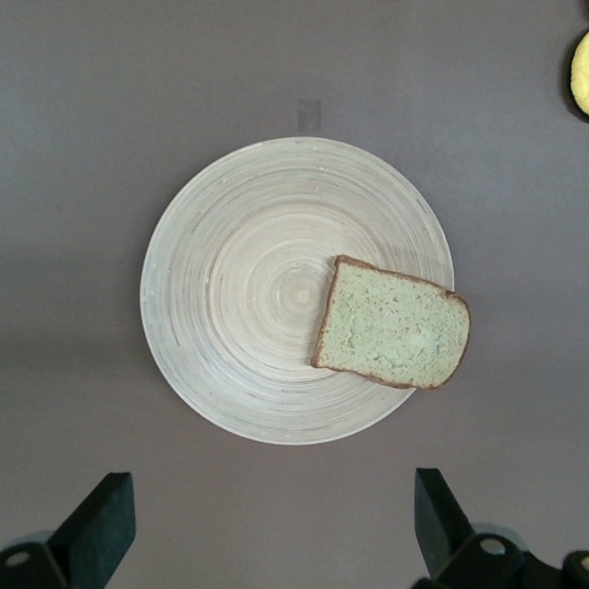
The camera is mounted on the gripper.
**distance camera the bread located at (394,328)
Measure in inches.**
Maybe 18.5 in.

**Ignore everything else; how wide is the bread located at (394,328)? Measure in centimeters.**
That'd be about 14.0 cm.

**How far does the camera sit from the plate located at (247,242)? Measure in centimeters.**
Its depth is about 46.5 cm.

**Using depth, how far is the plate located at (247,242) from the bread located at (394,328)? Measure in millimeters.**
roughly 167 mm

